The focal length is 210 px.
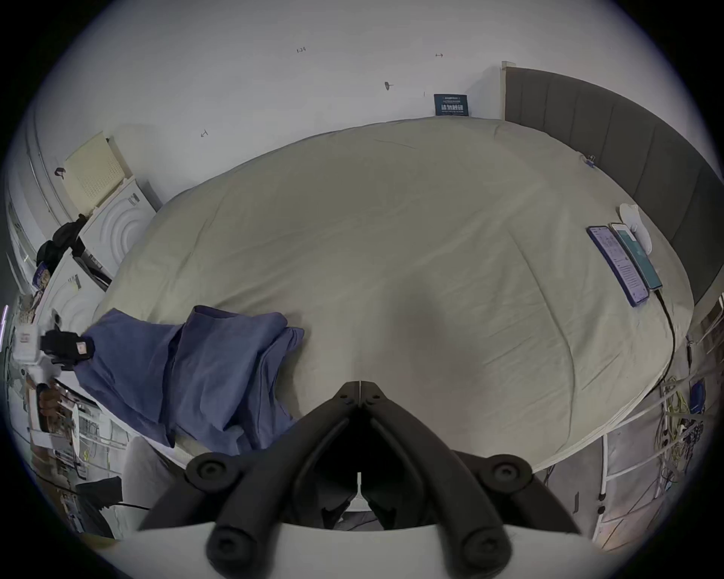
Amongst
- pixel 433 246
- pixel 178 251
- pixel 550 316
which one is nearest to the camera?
pixel 550 316

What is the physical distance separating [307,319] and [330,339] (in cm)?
4.0

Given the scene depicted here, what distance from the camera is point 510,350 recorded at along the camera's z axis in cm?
17.4

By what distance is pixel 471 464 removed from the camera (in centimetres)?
4.6

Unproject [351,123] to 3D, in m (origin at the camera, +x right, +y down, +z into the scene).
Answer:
(-0.052, -0.799, 0.826)

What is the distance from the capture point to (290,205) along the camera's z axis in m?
0.395

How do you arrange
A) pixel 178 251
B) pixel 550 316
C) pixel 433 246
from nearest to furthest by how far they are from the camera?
pixel 550 316
pixel 433 246
pixel 178 251

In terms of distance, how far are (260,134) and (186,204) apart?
1.652 ft

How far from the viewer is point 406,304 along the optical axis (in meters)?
0.225

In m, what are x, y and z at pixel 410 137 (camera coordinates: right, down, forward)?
(0.152, -0.480, 0.552)

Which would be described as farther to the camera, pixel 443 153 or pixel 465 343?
pixel 443 153

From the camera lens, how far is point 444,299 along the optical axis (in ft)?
0.719

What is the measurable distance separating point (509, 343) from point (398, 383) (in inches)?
4.68

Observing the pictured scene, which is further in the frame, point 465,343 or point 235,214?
point 235,214

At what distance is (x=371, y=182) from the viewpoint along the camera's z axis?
1.267 feet

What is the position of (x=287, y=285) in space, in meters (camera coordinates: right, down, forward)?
(-0.099, -0.005, 0.271)

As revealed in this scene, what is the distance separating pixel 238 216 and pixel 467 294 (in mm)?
486

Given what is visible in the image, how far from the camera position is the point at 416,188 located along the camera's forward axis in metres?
0.346

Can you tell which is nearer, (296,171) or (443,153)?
(443,153)

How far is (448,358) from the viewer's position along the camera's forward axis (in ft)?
0.610

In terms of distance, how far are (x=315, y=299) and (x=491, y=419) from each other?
22.6cm

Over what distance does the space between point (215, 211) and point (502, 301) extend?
68.7 cm

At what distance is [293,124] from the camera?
806 millimetres
